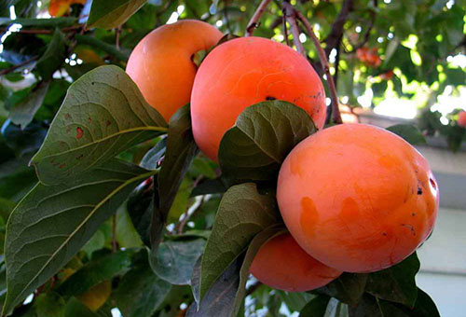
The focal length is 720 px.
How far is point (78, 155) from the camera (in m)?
0.35
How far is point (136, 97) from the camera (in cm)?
36.9
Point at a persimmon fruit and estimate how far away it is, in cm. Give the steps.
Location: (357, 197)
Endpoints: (279, 174), (433, 221)
Apparent size = √((433 − 279)² + (221 − 174)²) = 161 px
Physical size ≈ 7.2 cm
Depth = focal length × physical size / apparent size = 720 × 7.2 / 161 = 32.2 cm
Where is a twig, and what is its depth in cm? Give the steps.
Location: (324, 67)
Endpoints: (297, 10), (341, 122)
Apparent size = √((341 − 297)² + (122 − 10)²) = 120 px
Physical size ≈ 6.5 cm
Depth = focal length × physical size / apparent size = 720 × 6.5 / 120 = 39.0 cm
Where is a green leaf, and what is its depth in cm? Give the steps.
Location: (173, 168)
Endpoints: (153, 248), (188, 104)
Apparent size = √((188 − 153)² + (248 − 104)²) = 148 px
Physical size ≈ 8.0 cm
Depth = focal length × physical size / apparent size = 720 × 8.0 / 148 = 38.9 cm
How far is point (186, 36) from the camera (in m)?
0.41
